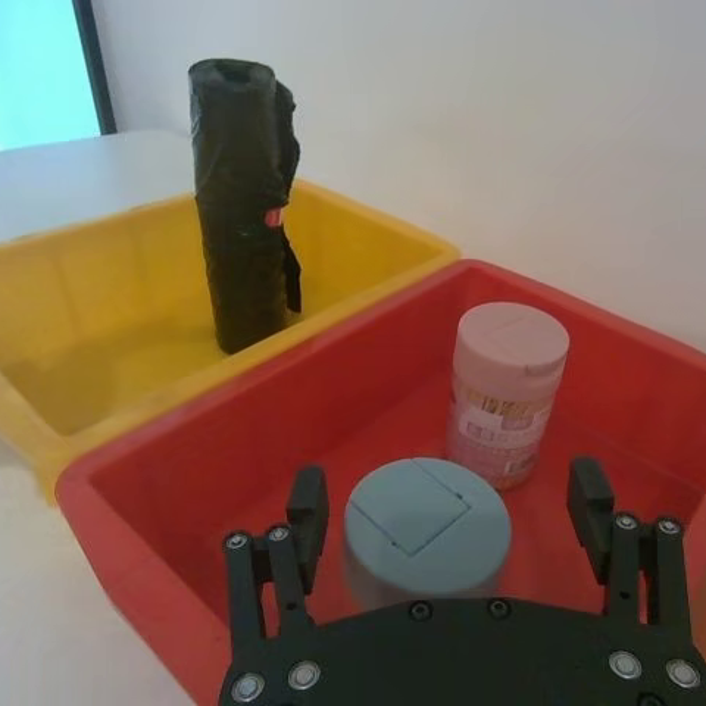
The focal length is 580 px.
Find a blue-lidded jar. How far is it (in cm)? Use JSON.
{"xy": [425, 530], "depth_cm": 16.5}
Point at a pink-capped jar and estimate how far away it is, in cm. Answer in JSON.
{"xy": [505, 390], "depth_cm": 24.6}
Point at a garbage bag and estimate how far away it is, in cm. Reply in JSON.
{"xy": [244, 199], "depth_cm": 29.8}
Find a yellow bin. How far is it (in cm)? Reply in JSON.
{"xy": [84, 316], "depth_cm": 35.0}
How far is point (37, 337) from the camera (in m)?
0.333
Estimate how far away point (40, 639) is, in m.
0.216
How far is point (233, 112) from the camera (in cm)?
27.1
